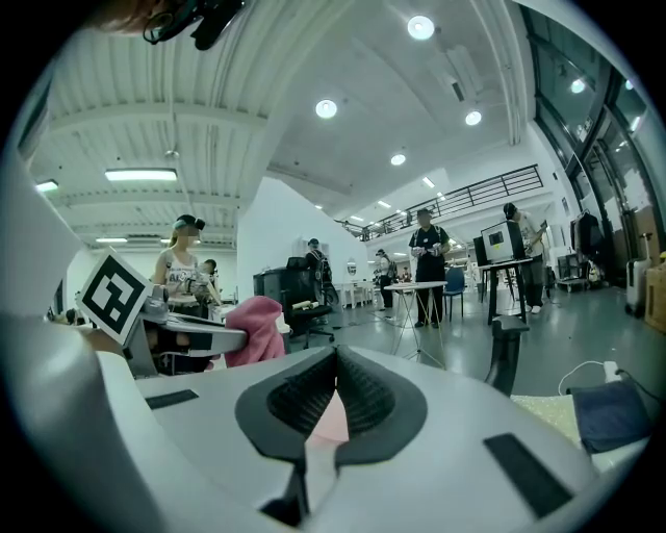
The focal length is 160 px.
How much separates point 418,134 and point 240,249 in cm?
672.4

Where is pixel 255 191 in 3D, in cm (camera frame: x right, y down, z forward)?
(-135.8, -131.3, 230.7)

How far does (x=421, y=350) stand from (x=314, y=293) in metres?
1.598

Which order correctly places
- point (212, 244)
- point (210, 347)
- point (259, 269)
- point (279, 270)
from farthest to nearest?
point (212, 244) > point (259, 269) > point (279, 270) > point (210, 347)

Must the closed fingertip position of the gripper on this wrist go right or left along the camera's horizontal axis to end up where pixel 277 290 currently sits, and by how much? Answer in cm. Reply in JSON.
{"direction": "left", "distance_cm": 85.4}

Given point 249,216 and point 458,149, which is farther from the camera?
point 458,149

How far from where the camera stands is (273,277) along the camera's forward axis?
228.3 cm

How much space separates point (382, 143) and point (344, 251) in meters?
4.400

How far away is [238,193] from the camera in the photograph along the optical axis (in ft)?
8.569

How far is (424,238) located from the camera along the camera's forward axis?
2.068m

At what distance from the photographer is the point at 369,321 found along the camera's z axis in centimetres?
287.0

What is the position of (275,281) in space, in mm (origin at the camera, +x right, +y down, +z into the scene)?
(-912, 178, 2243)

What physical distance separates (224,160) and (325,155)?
4721mm

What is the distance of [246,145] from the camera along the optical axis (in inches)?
64.73

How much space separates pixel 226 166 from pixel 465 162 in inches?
296.35

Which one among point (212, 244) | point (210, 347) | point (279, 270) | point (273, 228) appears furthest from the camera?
point (212, 244)

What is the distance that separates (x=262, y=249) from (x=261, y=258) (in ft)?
0.649

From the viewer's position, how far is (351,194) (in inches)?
313.52

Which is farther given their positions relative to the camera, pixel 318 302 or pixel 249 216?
pixel 249 216

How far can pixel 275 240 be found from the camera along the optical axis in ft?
10.530

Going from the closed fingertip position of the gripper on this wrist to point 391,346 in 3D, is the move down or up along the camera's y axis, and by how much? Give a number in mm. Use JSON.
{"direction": "down", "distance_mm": 806}

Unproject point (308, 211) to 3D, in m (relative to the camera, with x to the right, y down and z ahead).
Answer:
(-0.778, -1.588, 4.155)

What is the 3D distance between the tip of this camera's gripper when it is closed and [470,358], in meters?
1.583

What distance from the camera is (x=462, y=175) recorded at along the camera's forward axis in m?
4.671

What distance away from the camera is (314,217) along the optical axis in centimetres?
428.1

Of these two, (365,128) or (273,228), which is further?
(365,128)

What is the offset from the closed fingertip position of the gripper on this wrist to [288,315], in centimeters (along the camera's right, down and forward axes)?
(-58.1, 51.4, 173.8)
